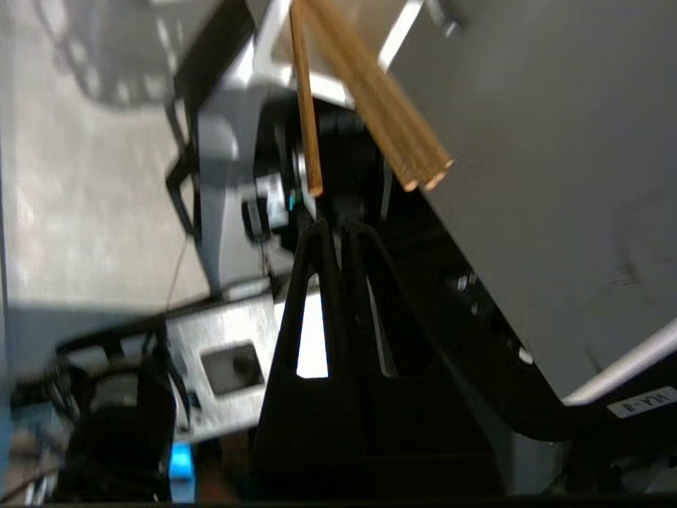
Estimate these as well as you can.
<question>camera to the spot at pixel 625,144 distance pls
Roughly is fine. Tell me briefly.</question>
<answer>From the lens, the spot at pixel 625,144 is about 18 cm away.</answer>
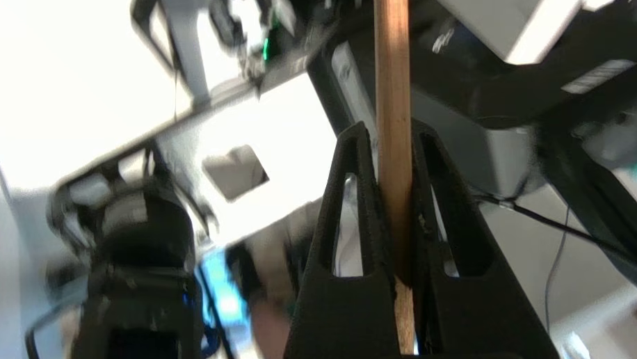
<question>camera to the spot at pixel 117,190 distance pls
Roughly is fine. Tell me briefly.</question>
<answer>From the lens, the spot at pixel 117,190 is about 44 cm away.</answer>
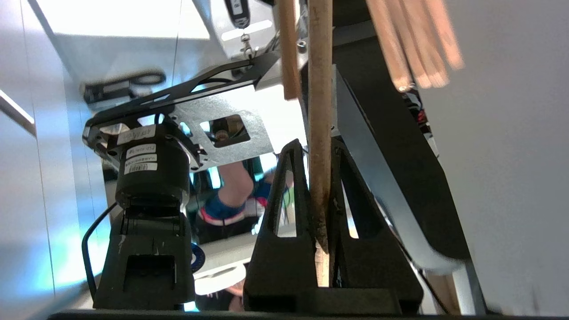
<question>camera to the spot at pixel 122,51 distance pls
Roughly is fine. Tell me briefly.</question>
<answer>From the lens, the spot at pixel 122,51 is about 114 cm away.</answer>
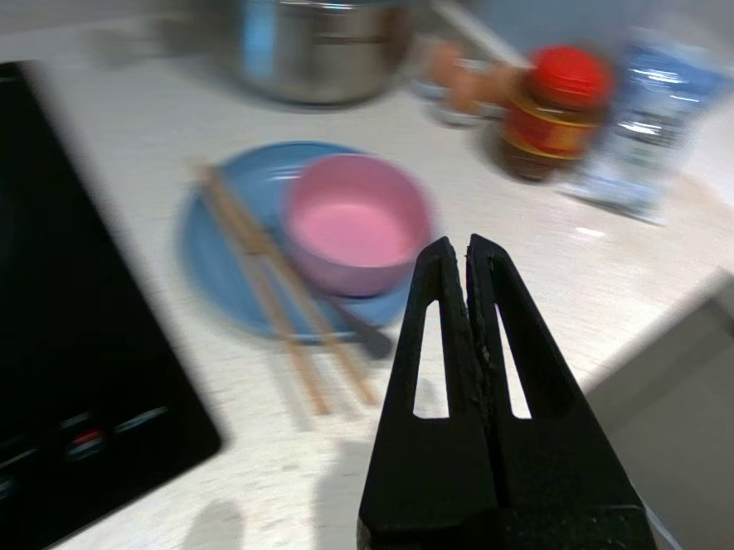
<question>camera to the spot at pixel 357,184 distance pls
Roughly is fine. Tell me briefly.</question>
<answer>From the lens, the spot at pixel 357,184 is about 45 cm away.</answer>
